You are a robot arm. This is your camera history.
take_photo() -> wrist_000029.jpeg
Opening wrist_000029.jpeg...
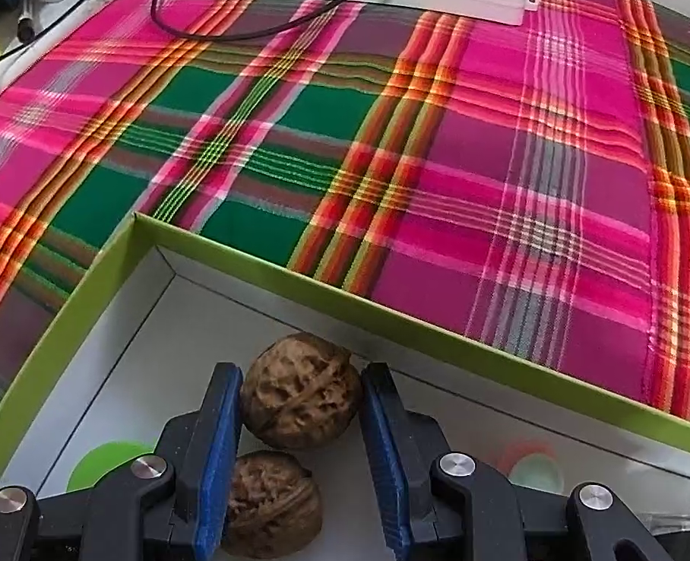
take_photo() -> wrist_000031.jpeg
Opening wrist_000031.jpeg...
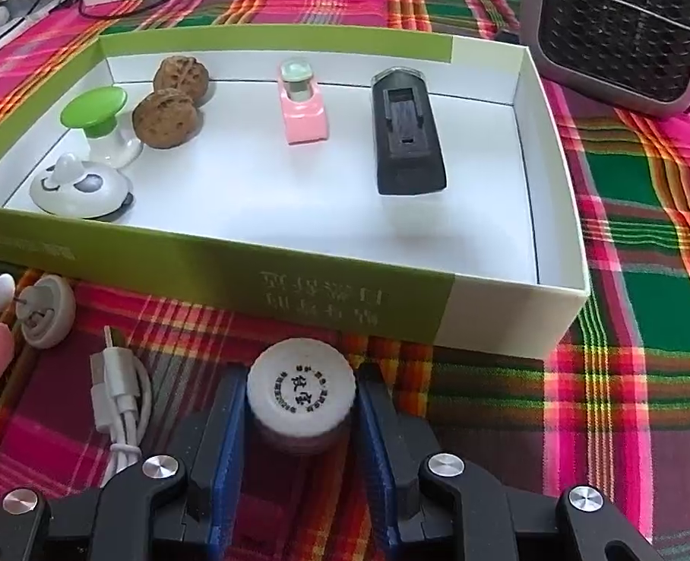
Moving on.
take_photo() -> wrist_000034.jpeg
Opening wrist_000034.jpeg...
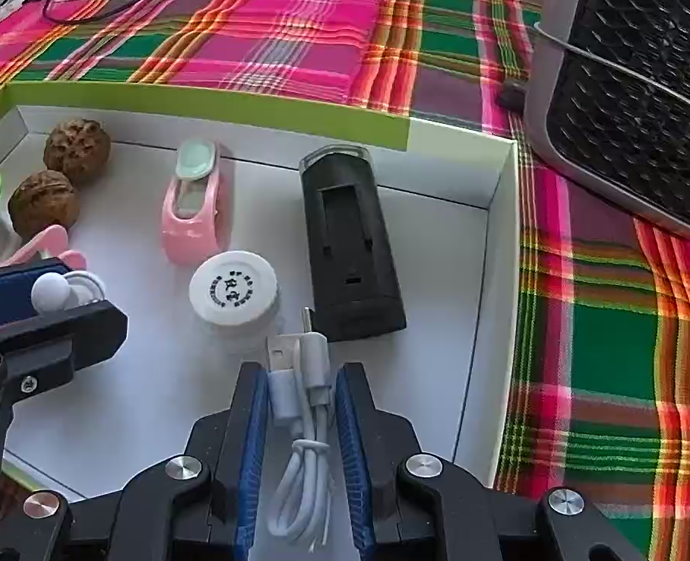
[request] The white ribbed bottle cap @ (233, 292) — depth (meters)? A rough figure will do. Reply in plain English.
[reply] The distance from the camera to the white ribbed bottle cap @ (233, 292) is 0.13 metres.
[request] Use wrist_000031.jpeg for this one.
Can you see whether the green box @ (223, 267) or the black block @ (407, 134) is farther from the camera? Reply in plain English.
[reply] Between the black block @ (407, 134) and the green box @ (223, 267), the one that lies farther from the camera is the black block.
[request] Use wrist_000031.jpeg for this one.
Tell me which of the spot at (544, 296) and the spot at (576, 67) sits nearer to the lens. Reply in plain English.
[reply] Of the spot at (544, 296) and the spot at (576, 67), nearest the camera position is the spot at (544, 296).
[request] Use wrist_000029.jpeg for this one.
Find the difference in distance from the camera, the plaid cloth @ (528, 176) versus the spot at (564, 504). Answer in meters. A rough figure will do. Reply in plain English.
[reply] Along the optical axis, the plaid cloth @ (528, 176) is offset behind the spot at (564, 504) by 0.09 metres.
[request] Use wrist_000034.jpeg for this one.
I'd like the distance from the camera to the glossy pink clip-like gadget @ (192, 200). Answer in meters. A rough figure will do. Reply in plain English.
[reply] The glossy pink clip-like gadget @ (192, 200) has a depth from the camera of 0.15 metres.
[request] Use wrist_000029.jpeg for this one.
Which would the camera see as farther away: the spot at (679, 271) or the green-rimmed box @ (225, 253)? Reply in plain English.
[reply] Measured from the camera, the farther of the spot at (679, 271) and the green-rimmed box @ (225, 253) is the spot at (679, 271).
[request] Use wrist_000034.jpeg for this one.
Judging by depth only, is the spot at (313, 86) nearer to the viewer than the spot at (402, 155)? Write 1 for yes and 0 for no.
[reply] 0
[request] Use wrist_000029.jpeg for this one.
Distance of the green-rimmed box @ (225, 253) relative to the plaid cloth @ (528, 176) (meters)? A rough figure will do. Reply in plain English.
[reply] The plaid cloth @ (528, 176) and the green-rimmed box @ (225, 253) sit about 0.12 metres from each other.
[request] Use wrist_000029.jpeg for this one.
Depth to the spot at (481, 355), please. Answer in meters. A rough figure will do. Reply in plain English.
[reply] The distance from the camera to the spot at (481, 355) is 0.10 metres.
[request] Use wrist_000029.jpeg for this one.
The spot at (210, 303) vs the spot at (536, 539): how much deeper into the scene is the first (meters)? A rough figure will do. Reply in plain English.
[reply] The front-to-back separation from the spot at (536, 539) back to the spot at (210, 303) is 0.08 metres.
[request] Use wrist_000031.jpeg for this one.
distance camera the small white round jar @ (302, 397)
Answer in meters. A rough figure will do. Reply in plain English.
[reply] From the lens, the small white round jar @ (302, 397) is about 0.11 metres away.
